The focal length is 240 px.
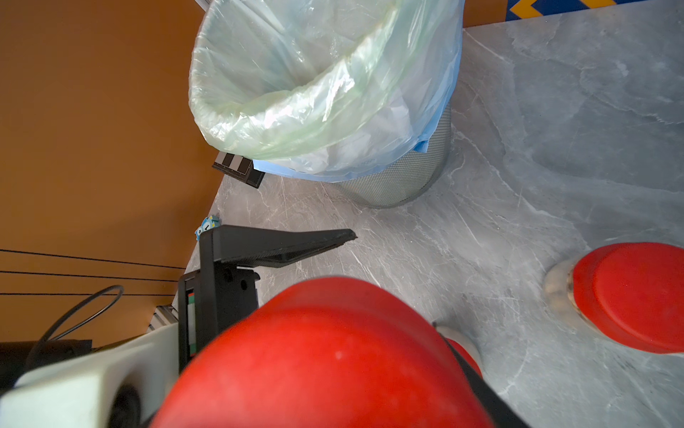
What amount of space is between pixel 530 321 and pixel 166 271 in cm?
75.0

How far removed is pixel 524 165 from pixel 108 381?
1.417 feet

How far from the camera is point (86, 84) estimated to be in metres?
0.457

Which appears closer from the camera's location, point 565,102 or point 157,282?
point 565,102

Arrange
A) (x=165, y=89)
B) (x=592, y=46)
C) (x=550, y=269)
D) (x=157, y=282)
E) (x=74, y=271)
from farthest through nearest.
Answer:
(x=157, y=282) → (x=165, y=89) → (x=74, y=271) → (x=592, y=46) → (x=550, y=269)

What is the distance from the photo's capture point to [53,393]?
0.059m

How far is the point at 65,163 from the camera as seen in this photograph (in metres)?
0.452

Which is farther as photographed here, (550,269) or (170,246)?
(170,246)

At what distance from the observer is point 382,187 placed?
1.119 ft

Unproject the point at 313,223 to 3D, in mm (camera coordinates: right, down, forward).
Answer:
(-42, 27, 475)

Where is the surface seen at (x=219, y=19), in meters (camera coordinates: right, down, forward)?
(-0.133, -0.204, 0.277)

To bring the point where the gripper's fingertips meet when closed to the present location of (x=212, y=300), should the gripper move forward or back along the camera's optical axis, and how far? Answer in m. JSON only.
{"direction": "forward", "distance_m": 0.034}

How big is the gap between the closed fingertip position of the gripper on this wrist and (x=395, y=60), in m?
0.149

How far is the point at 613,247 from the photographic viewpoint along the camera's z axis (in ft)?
0.588

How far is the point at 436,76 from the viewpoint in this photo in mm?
207

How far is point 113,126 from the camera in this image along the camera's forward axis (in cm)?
49.8

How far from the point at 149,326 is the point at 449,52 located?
32.09 inches

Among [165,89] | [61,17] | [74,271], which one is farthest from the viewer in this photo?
[165,89]

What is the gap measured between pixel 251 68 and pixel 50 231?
499mm

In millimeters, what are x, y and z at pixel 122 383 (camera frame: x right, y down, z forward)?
(-68, 52, 77)

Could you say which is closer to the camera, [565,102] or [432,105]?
[432,105]

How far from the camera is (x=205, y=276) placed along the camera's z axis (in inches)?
5.30

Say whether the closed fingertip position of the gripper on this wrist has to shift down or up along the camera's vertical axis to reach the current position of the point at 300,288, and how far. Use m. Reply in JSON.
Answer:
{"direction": "up", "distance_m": 0.030}

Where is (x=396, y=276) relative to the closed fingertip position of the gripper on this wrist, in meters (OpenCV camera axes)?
(0.095, 0.047, 0.276)

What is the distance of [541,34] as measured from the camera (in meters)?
0.368

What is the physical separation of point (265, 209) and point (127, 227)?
12.31 inches

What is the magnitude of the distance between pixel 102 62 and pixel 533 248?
792 millimetres
